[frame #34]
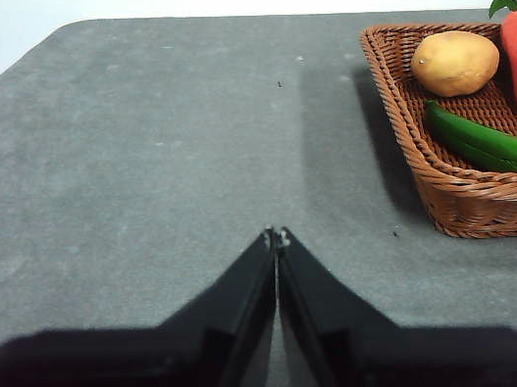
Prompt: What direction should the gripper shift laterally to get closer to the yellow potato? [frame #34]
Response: right

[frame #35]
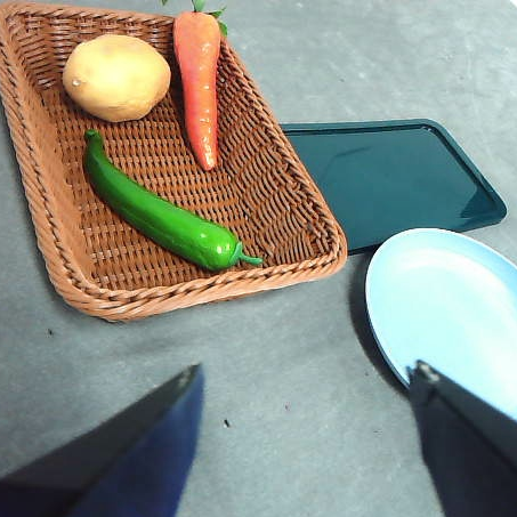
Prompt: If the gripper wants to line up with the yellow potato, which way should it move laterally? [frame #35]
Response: left

